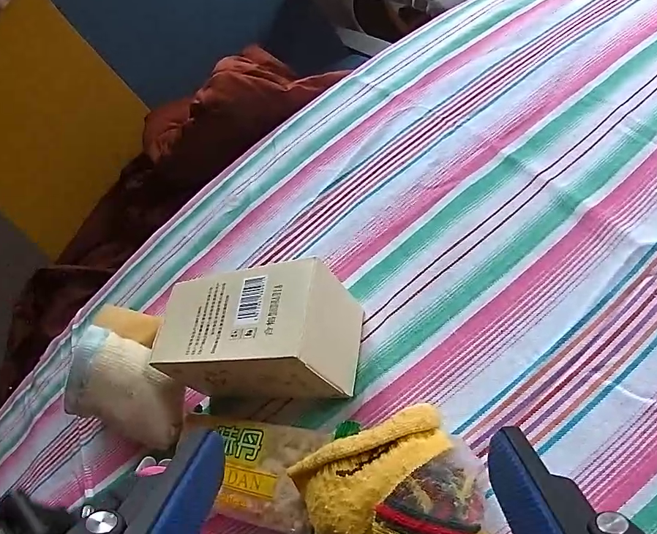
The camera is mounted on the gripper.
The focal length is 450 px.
the spot at 613,532 camera distance:
2.4 in.
measured depth of the yellow sock at 395,501:
5.0 in.
the spot at 560,381 z-depth:
6.5 in.
distance from the spot at 219,427 to the yellow sock at 395,501:
4.7 in.
the spot at 368,1–the spot at 613,532 distance:
50.7 in.
